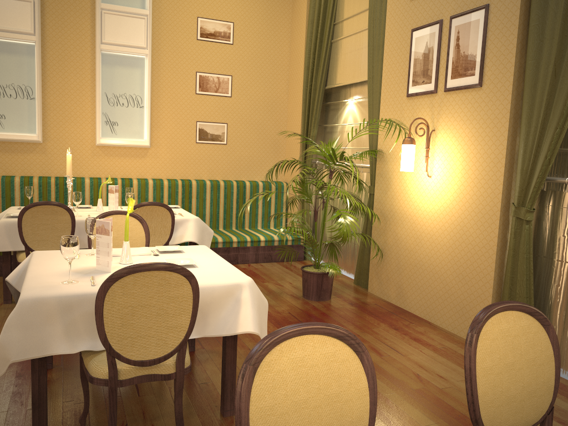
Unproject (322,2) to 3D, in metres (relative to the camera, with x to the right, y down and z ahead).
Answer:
(0.48, -2.63, 6.14)

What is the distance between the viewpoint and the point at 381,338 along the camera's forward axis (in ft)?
12.9

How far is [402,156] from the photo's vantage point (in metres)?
4.20

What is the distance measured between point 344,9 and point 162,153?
2940mm

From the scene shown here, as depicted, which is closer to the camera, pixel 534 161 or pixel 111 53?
pixel 534 161

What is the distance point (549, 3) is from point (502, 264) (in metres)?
1.86

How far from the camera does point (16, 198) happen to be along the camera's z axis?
18.9ft

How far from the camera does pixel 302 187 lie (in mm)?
4869

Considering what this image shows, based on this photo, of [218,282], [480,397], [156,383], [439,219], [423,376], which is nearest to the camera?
[480,397]

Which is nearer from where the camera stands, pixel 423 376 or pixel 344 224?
pixel 423 376

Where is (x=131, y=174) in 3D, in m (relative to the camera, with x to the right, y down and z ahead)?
(-1.98, -0.50, 6.41)

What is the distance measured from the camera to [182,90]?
21.4 ft

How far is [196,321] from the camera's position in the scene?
2.47 meters

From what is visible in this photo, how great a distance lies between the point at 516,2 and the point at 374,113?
1.86 meters

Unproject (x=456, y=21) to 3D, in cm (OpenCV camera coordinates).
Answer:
(142, -157, 405)

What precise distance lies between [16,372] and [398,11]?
14.4 feet

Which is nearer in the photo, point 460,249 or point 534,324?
point 534,324

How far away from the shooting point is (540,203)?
140 inches

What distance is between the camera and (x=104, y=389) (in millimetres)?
2906

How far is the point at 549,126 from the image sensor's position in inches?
130

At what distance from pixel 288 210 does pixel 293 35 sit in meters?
2.49

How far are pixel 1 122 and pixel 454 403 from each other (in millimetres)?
5666

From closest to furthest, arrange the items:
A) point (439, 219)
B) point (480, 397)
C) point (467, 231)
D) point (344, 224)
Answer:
point (480, 397), point (467, 231), point (439, 219), point (344, 224)
